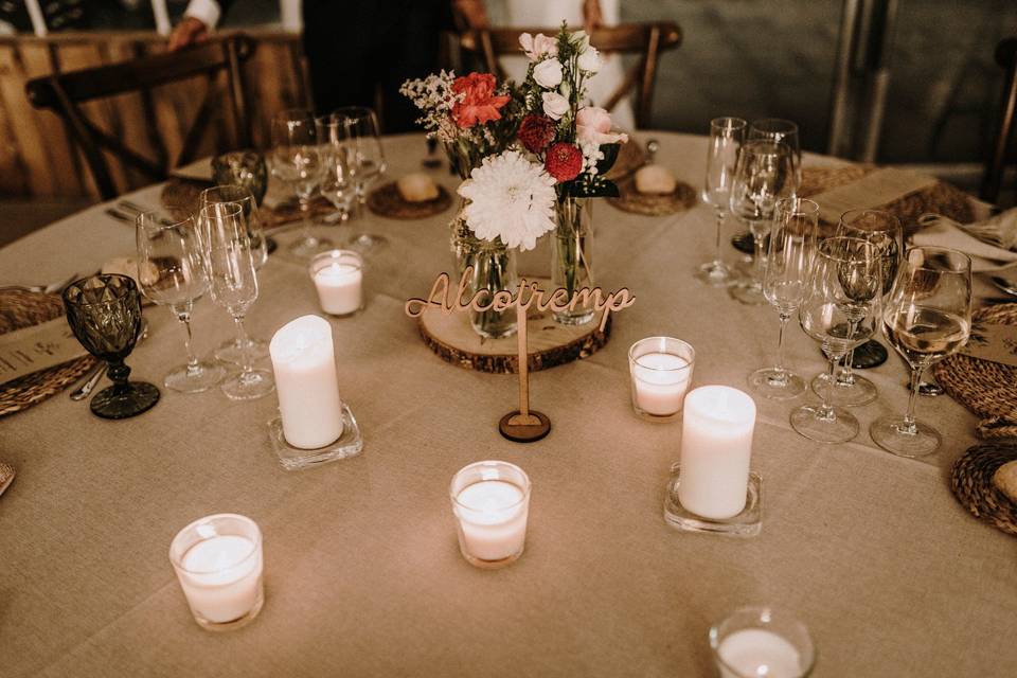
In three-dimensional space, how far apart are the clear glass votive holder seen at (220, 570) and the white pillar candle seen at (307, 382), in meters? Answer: 0.23 metres
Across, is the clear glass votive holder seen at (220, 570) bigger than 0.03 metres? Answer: yes
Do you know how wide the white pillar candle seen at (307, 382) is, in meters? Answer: 0.06 metres
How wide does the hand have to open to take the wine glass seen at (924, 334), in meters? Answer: 0.08 metres
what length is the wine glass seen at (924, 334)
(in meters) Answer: 0.19 metres
